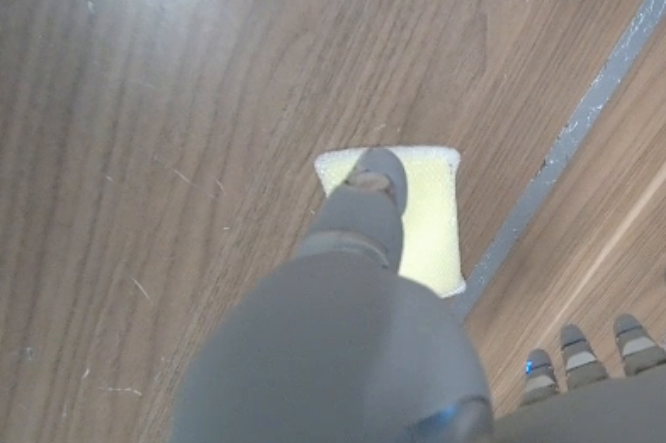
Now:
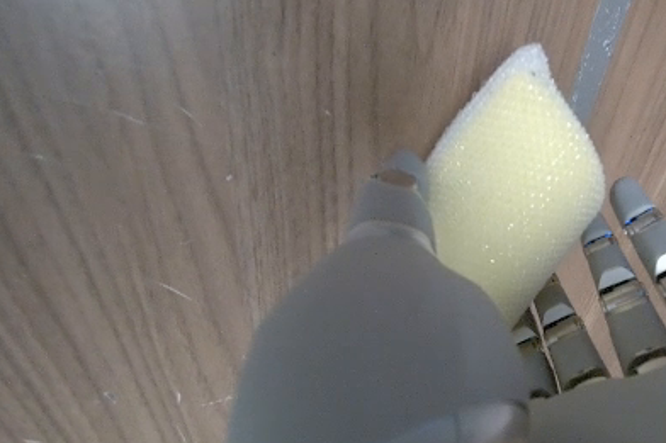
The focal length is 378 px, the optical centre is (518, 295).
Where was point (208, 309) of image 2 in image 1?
[156, 310]
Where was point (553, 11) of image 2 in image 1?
[480, 204]
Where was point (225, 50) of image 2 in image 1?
[262, 161]
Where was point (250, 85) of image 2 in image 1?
[268, 183]
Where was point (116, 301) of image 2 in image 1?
[91, 280]
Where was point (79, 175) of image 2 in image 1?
[125, 195]
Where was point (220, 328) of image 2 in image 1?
[157, 327]
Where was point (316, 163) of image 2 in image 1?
[290, 239]
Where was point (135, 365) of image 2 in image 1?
[69, 334]
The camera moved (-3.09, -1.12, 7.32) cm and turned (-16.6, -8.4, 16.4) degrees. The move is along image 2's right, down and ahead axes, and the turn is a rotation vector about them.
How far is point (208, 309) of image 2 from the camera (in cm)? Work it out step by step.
Match in image 1: (156, 310)
Lens distortion: small
With the camera's turn undone = (156, 310) rotated by (16.6, 8.4, -16.4) degrees = (253, 289)
Parallax in x = 253 - 208 = 45 px
Pixels from centre = 253 - 518 = -265 px
Depth = (focal length * move right - pixels from centre * move ahead) / parallax = (378 * (-3.09) - (-265) * 7.32) / 45 = (-1168.02 - (-1939.8)) / 45 = 771.78 / 45 = 17.2 cm
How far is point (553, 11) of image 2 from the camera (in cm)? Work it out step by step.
Match in image 1: (480, 204)
Lens distortion: small, but non-square pixels can throw off triangulation
Estimated depth: about 16.9 cm
